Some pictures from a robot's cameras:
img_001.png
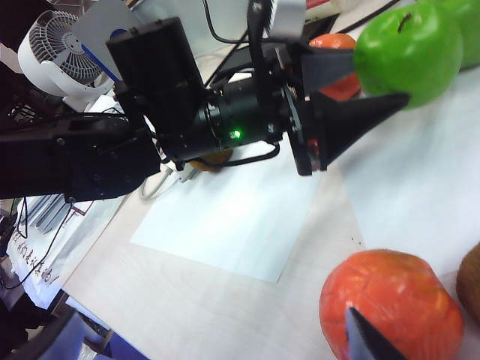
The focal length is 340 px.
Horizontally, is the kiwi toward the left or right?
right
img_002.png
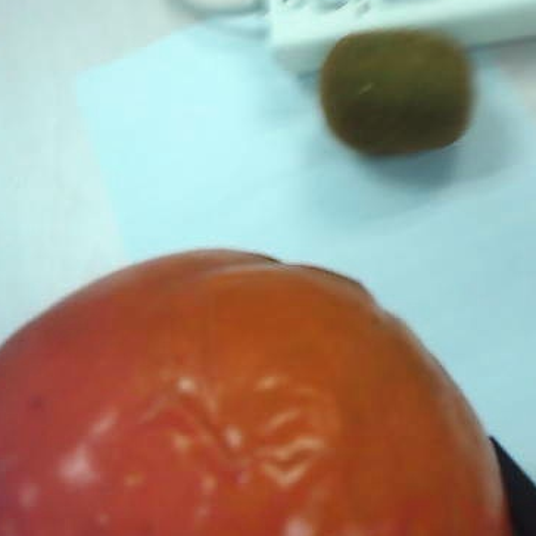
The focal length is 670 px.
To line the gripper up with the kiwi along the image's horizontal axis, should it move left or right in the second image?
right
